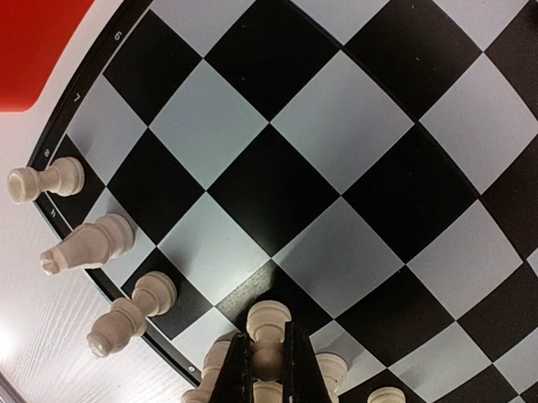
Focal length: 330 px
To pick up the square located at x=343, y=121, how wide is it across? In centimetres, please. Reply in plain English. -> Width-wise, the square located at x=343, y=121 comes in at 3.1 cm.
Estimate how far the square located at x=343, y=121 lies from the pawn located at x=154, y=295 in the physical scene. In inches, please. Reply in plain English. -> The vector from the pawn located at x=154, y=295 to the square located at x=343, y=121 has a length of 3.5 in.
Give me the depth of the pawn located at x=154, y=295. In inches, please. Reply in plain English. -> The pawn located at x=154, y=295 sits 4.3 in from the camera.
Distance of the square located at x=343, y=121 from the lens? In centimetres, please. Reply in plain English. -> The camera is separated from the square located at x=343, y=121 by 9.6 cm.
